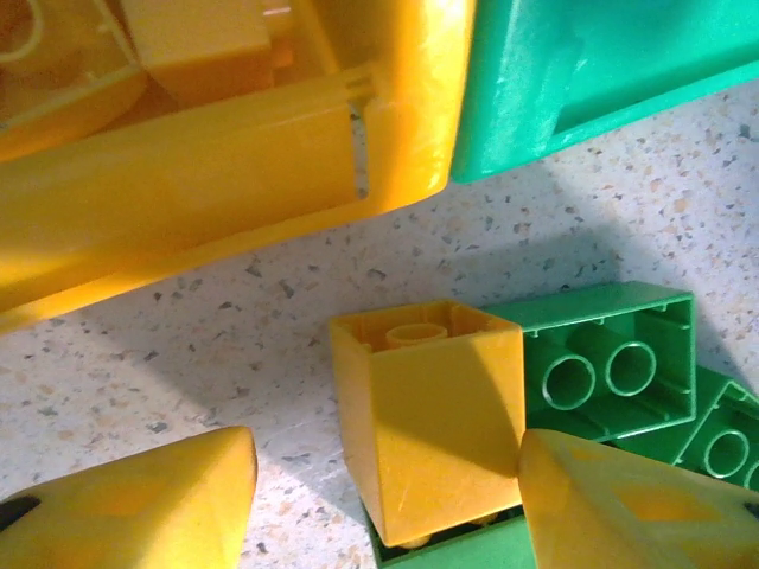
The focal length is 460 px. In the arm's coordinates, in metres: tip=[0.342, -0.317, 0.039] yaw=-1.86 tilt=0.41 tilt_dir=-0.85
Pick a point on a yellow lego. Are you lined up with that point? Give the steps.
Yellow lego: at (431, 379)
Going straight down, the gripper lands at: (385, 453)
Gap right in the image ≈ 0.007 m
Gap up in the image ≈ 0.018 m
Image right, in the arm's axes = (cos(yaw), sin(yaw)) = (cos(-1.86), sin(-1.86)) = (-0.285, -0.958)
Image up, in the arm's axes = (-sin(yaw), cos(yaw)) = (0.958, -0.285)
Move = gap right · image right + gap up · image up = 0.007 · (-0.285, -0.958) + 0.018 · (0.958, -0.285) = (0.015, -0.012) m
New position = tip + move = (0.342, -0.317) + (0.015, -0.012) = (0.357, -0.329) m
Length of the move = √(0.015² + (-0.012)²) = 0.019 m
Lined up (within 0.02 m)? 0.019 < 0.02, so yes
